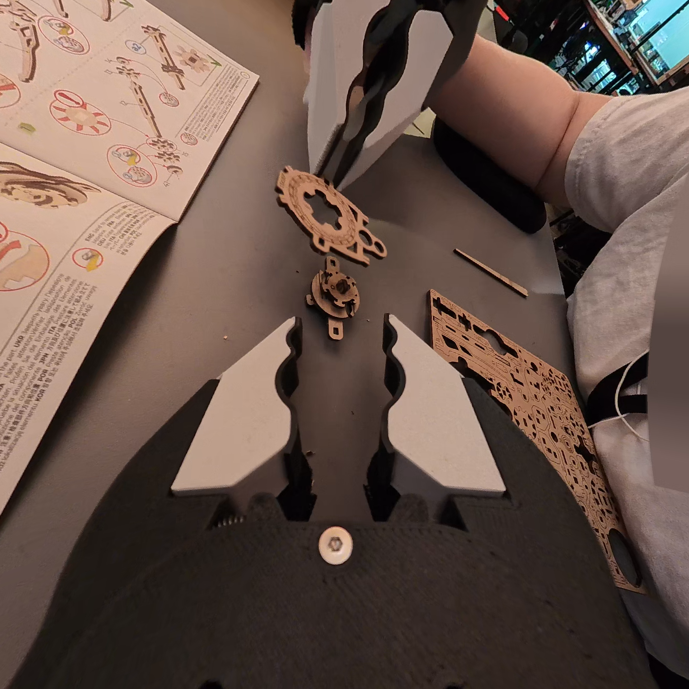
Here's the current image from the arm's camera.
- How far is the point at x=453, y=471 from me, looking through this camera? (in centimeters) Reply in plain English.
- Maybe 6.6 centimeters.
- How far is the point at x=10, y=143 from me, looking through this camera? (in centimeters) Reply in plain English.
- Maybe 12.3 centimeters.
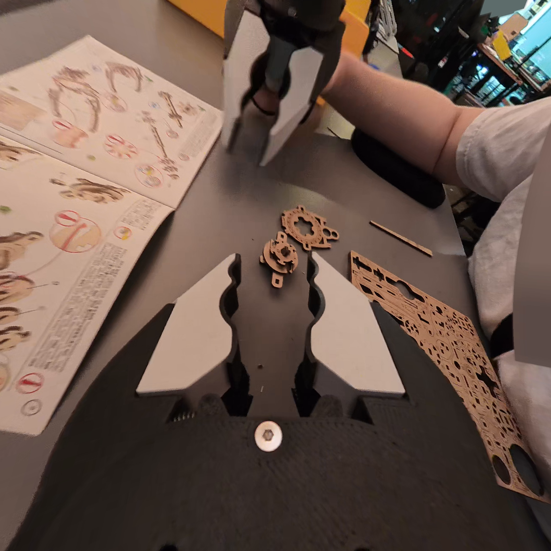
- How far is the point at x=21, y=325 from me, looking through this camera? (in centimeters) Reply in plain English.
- Maybe 11.1 centimeters.
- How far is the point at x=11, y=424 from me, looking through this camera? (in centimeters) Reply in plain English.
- Maybe 10.1 centimeters.
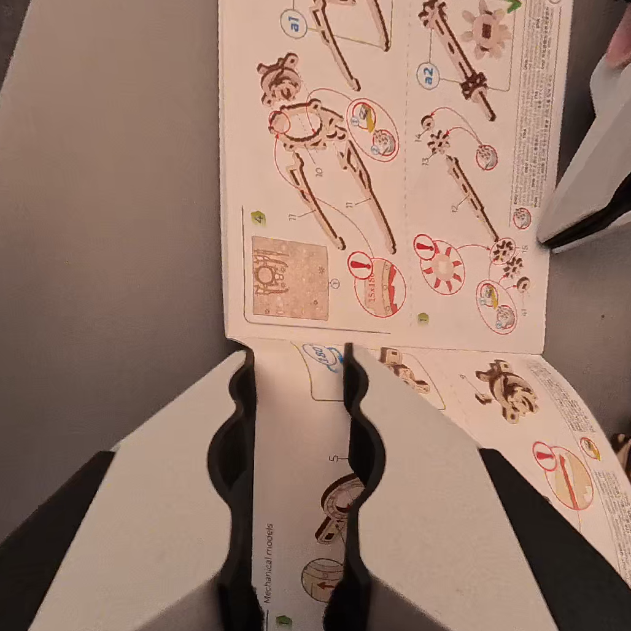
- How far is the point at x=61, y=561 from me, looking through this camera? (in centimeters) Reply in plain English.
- Maybe 6.7 centimeters.
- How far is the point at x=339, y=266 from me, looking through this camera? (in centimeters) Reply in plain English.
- Maybe 19.4 centimeters.
